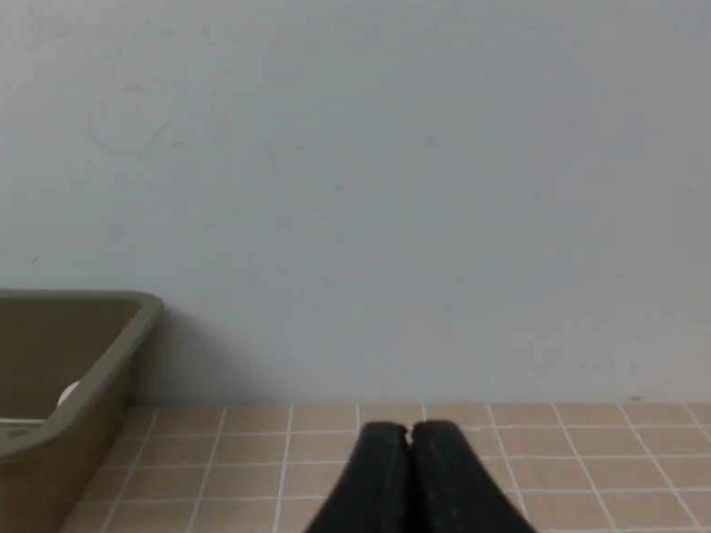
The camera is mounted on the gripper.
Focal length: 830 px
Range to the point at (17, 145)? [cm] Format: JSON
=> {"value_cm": 55.8}
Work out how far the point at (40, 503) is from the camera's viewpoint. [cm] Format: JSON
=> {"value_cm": 42.8}
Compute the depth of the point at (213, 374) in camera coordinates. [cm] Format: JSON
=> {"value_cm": 61.4}
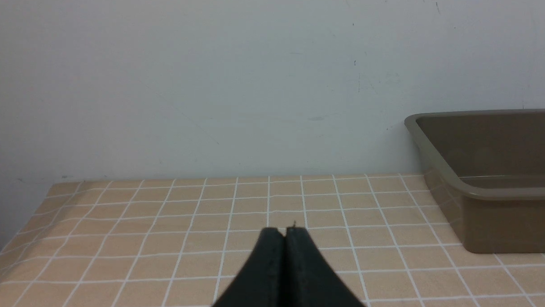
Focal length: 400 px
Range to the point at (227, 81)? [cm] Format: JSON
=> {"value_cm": 53.7}
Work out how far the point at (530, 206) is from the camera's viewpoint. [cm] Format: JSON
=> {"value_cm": 36.9}
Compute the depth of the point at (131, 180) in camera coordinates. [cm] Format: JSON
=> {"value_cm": 59.0}
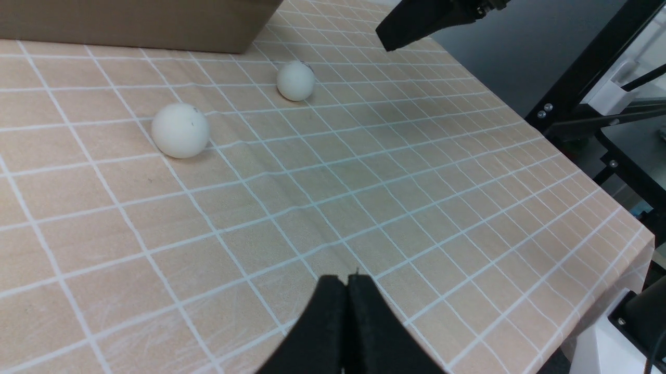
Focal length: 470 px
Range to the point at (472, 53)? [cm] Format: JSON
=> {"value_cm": 120.2}
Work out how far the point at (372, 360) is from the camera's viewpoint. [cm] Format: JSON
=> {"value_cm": 7.8}
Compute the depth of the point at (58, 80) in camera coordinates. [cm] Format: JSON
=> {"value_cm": 34.4}
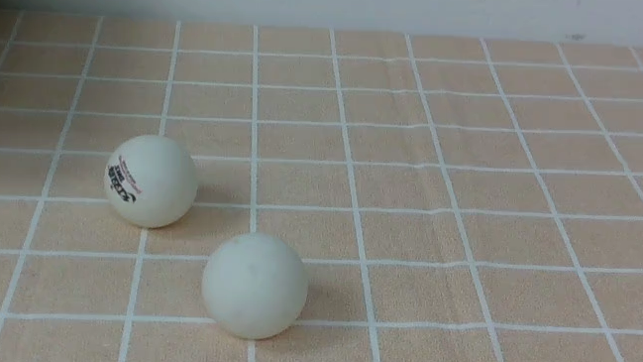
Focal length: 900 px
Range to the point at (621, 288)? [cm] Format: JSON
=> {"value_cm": 38.5}
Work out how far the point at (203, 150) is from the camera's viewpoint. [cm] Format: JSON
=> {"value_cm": 45.3}
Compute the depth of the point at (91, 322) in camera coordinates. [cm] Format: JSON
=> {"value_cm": 34.0}
